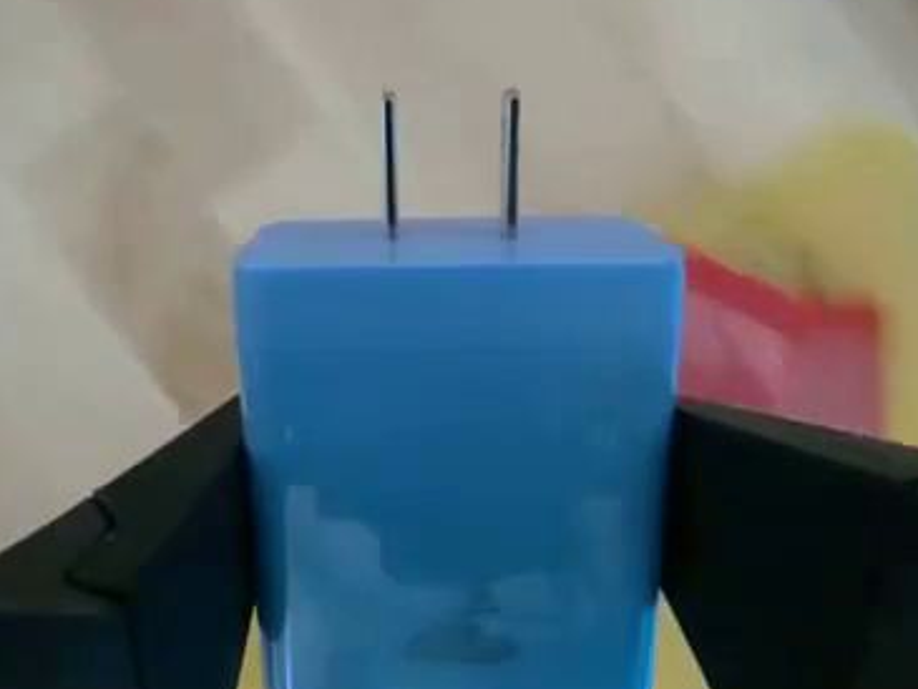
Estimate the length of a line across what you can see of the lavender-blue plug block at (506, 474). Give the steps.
True span: about 4.2 cm
Edges: (252, 474), (665, 474)
Span in pixels = 665 - 252 = 413 px
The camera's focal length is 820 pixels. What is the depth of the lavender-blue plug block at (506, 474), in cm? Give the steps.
Depth = focal length * true span / span in pixels = 820 * 4.2 / 413 = 8.3 cm
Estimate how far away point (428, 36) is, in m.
0.273
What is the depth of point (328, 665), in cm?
8.7
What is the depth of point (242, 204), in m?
0.270
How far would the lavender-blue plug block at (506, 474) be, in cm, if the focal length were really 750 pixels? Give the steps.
Depth = focal length * true span / span in pixels = 750 * 4.2 / 413 = 7.6 cm
